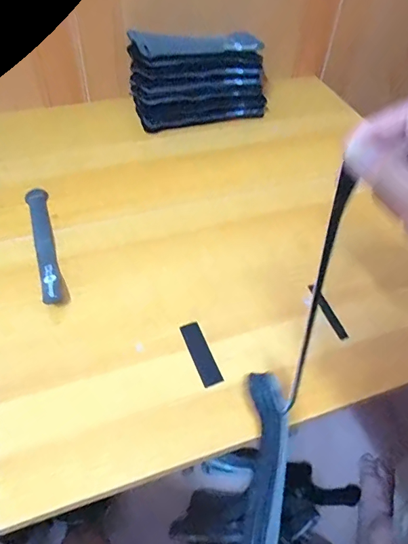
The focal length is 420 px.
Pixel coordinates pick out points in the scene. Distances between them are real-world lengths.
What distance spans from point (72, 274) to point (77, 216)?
0.311 feet

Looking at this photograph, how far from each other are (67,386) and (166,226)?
0.220m

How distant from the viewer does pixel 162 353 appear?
40.2 cm

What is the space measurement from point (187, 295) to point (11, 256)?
203 millimetres

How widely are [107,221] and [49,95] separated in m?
0.307

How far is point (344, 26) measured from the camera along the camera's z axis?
28.20 inches

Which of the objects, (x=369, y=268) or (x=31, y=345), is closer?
(x=31, y=345)

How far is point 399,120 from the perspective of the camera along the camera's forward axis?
24.8cm

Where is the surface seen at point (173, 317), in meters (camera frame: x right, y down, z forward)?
(-0.031, 0.047, 0.427)

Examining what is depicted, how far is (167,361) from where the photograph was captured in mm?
397

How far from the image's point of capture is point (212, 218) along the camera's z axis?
0.536 meters

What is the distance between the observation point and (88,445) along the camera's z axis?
0.348 meters

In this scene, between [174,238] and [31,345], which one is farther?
[174,238]

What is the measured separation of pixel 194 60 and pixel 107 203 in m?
0.268

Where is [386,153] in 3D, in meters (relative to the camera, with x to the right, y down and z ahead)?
(0.112, -0.073, 0.257)

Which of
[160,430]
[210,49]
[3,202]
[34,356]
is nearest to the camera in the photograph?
[160,430]

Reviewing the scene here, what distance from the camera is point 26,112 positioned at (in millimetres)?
645

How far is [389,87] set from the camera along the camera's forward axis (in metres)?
0.740

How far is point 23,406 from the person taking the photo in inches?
14.28

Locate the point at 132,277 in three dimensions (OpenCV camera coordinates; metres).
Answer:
(-0.077, 0.006, 0.453)

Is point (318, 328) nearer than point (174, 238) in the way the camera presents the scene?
Yes

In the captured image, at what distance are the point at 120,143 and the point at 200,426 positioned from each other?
457 millimetres

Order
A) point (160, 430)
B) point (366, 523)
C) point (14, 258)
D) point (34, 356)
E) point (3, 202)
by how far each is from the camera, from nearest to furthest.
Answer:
point (160, 430) → point (34, 356) → point (14, 258) → point (3, 202) → point (366, 523)
